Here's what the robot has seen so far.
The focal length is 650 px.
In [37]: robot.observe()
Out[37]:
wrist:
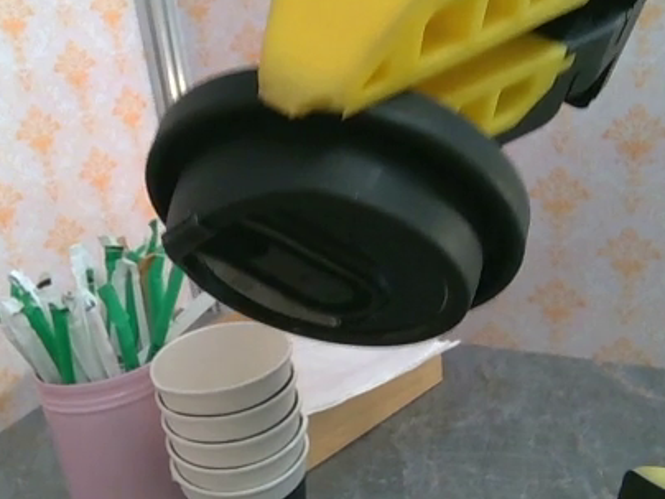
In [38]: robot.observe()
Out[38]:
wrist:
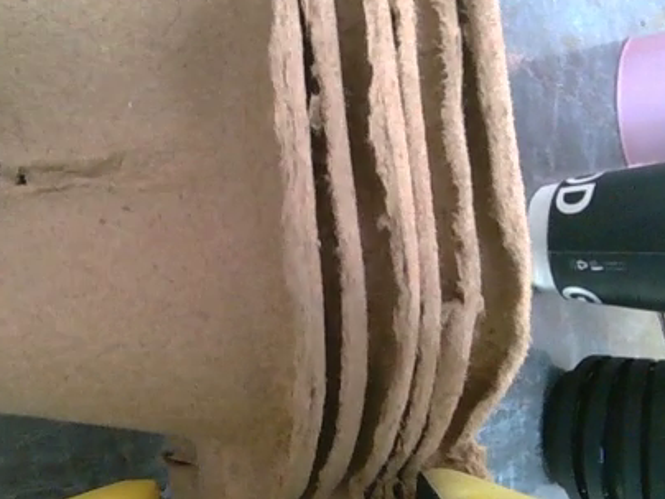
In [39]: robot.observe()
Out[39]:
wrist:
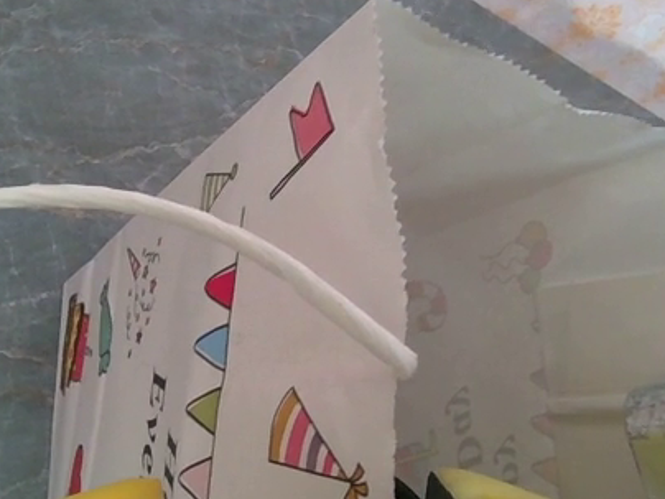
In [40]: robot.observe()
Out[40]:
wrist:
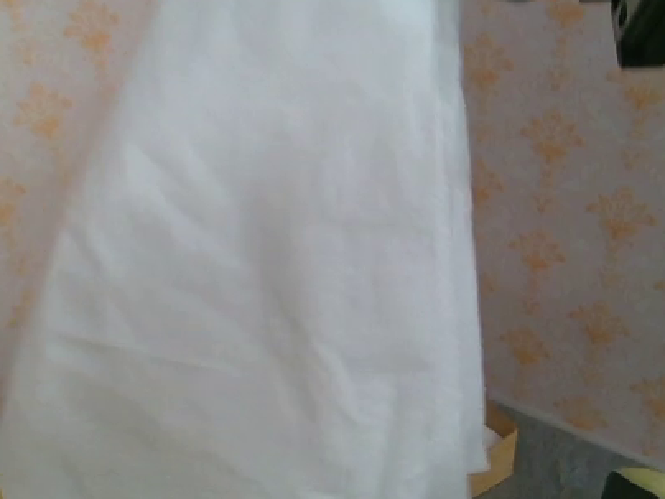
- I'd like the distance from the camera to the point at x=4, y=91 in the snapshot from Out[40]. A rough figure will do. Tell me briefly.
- 0.55m or so.
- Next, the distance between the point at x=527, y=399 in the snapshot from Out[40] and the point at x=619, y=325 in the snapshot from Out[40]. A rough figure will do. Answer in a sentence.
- They're about 0.16m apart.
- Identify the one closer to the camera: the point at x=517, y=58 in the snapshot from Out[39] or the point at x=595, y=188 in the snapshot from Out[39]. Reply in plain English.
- The point at x=595, y=188 in the snapshot from Out[39], I think.
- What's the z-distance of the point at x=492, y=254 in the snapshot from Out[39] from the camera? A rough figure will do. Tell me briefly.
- Close to 0.22m.
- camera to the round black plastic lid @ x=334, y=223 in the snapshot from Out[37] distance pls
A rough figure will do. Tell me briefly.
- 0.12m from the camera.
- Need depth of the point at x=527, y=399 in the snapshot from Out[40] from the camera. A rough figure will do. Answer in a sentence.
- The depth is 0.77m.
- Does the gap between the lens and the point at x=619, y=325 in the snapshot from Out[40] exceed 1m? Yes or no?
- No
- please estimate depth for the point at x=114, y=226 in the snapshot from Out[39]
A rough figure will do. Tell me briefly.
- Close to 0.36m.
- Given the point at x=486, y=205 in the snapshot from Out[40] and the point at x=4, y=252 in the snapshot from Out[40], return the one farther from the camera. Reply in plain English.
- Looks like the point at x=486, y=205 in the snapshot from Out[40].
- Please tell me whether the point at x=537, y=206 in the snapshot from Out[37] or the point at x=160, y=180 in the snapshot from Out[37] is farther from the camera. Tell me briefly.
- The point at x=537, y=206 in the snapshot from Out[37].
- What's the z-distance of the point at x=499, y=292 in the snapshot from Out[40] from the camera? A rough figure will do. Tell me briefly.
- 0.73m, roughly.
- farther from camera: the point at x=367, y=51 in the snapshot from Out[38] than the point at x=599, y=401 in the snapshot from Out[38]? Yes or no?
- No
